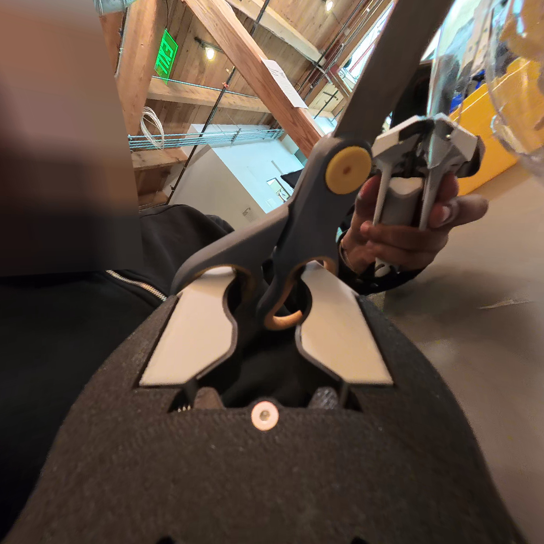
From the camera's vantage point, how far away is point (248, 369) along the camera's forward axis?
9.70 inches

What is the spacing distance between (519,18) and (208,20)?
7.929 ft

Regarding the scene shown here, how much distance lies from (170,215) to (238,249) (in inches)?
11.64

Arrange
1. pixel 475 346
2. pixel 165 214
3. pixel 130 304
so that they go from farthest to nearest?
1. pixel 165 214
2. pixel 130 304
3. pixel 475 346

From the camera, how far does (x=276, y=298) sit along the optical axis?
0.12m

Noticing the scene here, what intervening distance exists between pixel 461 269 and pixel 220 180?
182.91 inches

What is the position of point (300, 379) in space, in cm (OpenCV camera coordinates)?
(1.0, 3.7, 7.8)

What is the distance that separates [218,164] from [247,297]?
184.51 inches

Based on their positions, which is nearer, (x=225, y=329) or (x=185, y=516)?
(x=185, y=516)

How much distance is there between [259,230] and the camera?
9.4cm

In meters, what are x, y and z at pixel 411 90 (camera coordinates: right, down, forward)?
(0.128, -0.166, 0.209)

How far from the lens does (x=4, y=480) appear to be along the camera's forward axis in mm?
148

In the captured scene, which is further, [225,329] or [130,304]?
[130,304]

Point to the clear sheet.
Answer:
(435, 88)

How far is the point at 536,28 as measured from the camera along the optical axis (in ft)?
0.23

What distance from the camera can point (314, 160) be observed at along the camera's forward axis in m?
0.08

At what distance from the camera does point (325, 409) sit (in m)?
0.05

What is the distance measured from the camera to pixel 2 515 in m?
0.15

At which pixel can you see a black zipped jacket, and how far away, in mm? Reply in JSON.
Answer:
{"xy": [88, 323], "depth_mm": 204}
